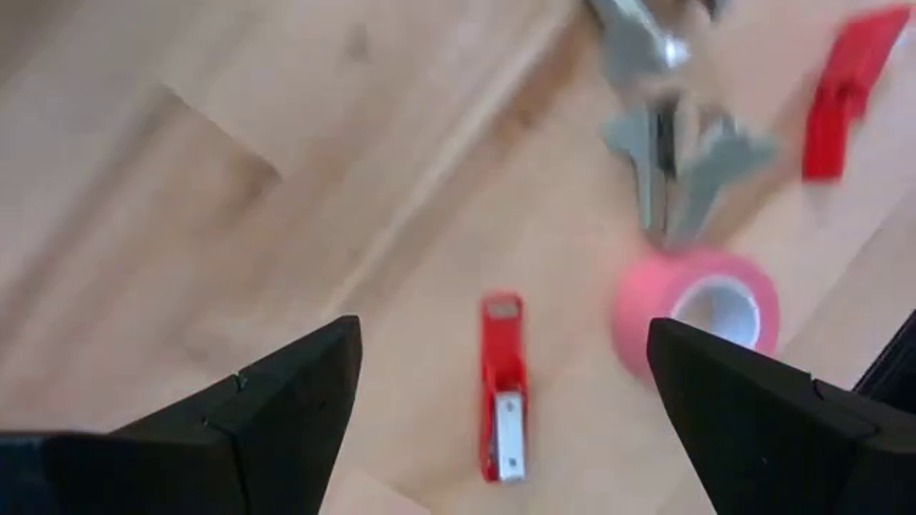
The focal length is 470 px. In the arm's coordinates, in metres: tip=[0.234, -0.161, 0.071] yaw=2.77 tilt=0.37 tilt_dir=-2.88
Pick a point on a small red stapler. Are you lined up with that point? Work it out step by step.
Small red stapler: pixel (501, 402)
Going straight down, the gripper lands at: (432, 288)
Error right in the picture ≈ 0.025 m
Error up in the picture ≈ -0.044 m
Picture right, in the arm's axes = (cos(yaw), sin(yaw)) = (cos(2.77), sin(2.77)) = (-0.932, 0.363)
Picture up, in the arm's axes = (-sin(yaw), cos(yaw)) = (-0.363, -0.932)
Move = error right × picture right + error up × picture up = 0.025 × (-0.932, 0.363) + (-0.044) × (-0.363, -0.932) = (-0.007, 0.050) m
New position = tip + move = (0.234, -0.161) + (-0.007, 0.050) = (0.227, -0.111) m
Distance to move = √((-0.007)² + 0.050²) = 0.050 m
Lined up (within 0.02 m)? 0.050 ≥ 0.02, so no
